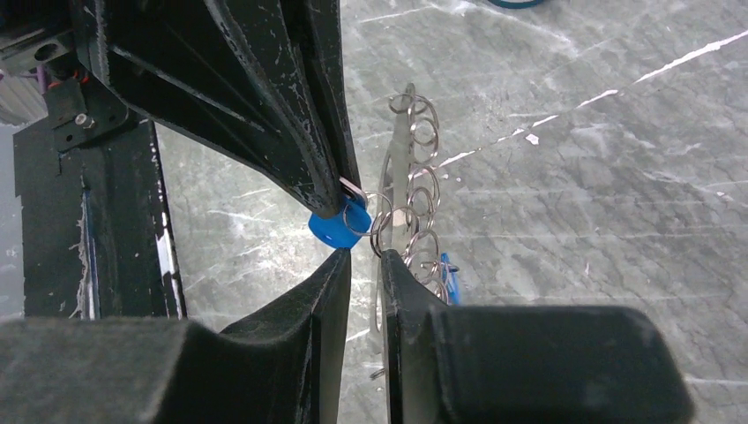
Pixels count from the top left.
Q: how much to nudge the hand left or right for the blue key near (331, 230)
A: Left: 1.4 cm
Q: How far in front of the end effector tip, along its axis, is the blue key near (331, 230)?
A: Roughly 0.9 cm
